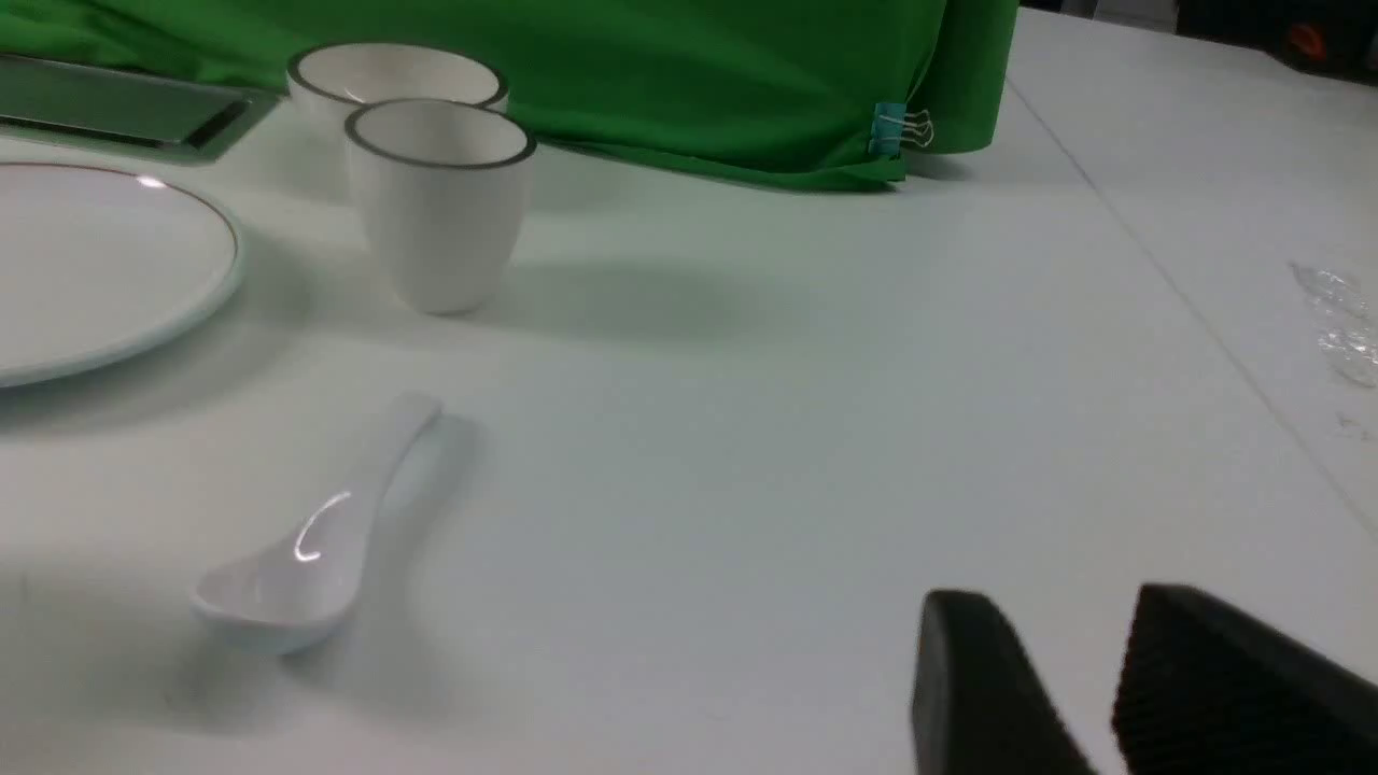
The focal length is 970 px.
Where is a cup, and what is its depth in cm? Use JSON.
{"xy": [461, 213], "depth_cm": 39.5}
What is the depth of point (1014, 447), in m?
0.43
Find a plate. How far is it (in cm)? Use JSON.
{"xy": [122, 265], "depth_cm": 42.0}
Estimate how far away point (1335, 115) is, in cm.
105.9
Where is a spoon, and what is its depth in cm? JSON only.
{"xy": [275, 599], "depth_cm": 29.5}
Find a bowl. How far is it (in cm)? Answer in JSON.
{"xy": [347, 76], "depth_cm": 54.3}
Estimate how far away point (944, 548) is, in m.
0.37
